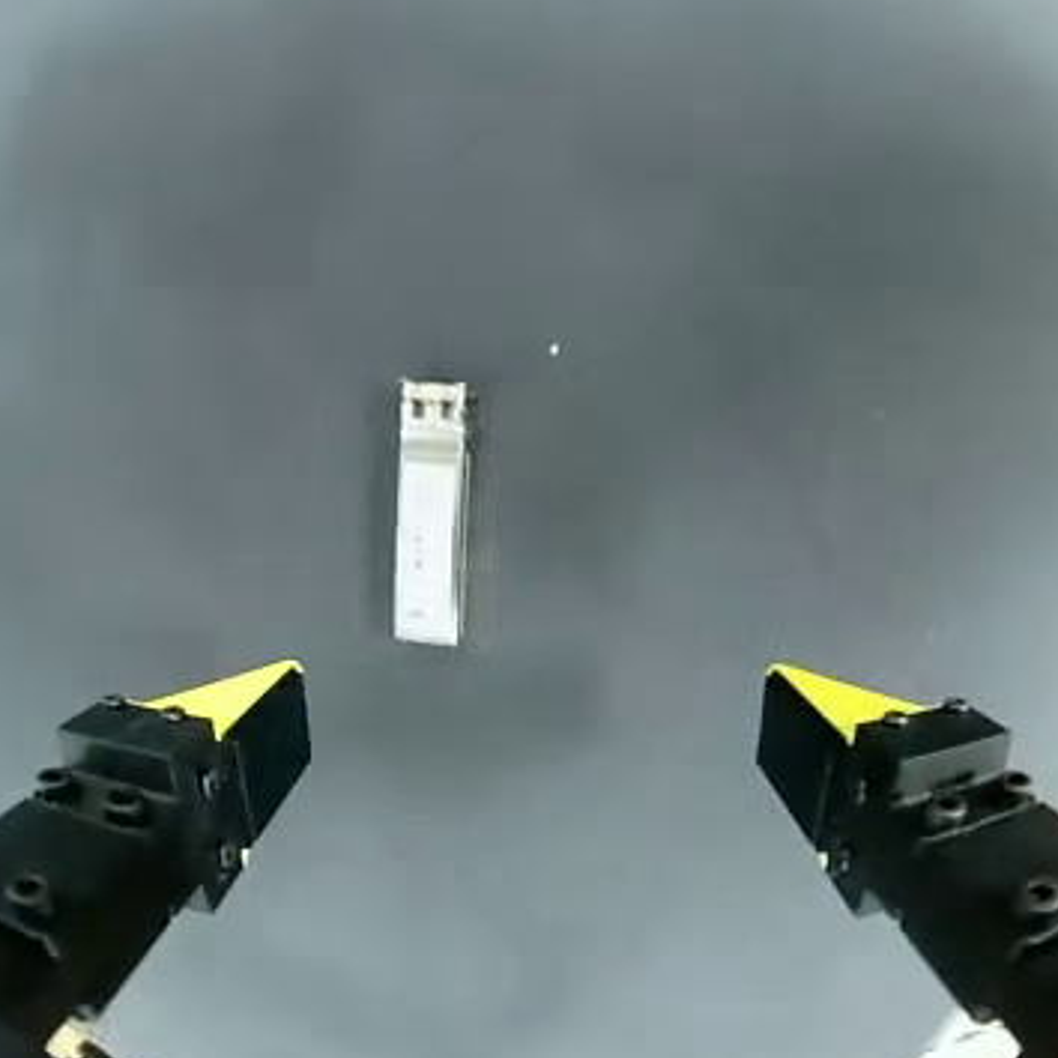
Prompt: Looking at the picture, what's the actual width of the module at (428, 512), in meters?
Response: The estimated width of the module at (428, 512) is 0.015 meters.

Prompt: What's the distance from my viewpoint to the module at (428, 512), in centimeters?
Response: The module at (428, 512) lies at roughly 12.9 centimeters from the camera.

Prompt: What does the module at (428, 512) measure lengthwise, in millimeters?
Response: At its longest, the module at (428, 512) measures roughly 56 millimeters.

